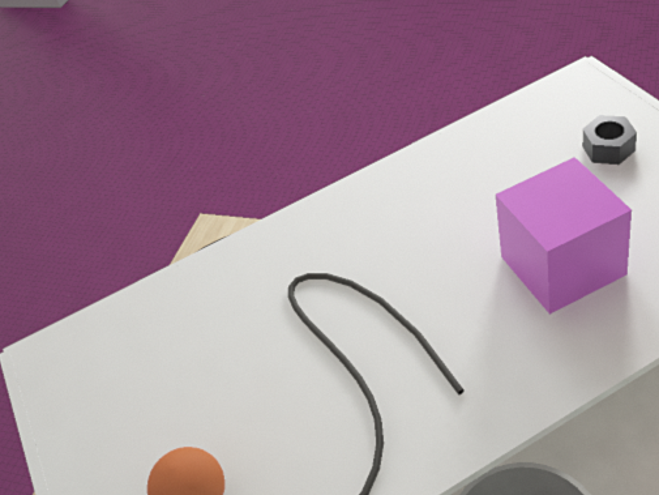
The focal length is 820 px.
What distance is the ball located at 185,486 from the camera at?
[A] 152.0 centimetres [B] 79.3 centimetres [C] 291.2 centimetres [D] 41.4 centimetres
D
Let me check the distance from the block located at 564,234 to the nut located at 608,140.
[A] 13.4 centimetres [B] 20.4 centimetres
A
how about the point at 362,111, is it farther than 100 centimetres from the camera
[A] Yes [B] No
A
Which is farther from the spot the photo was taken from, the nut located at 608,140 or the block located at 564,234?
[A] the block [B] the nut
B
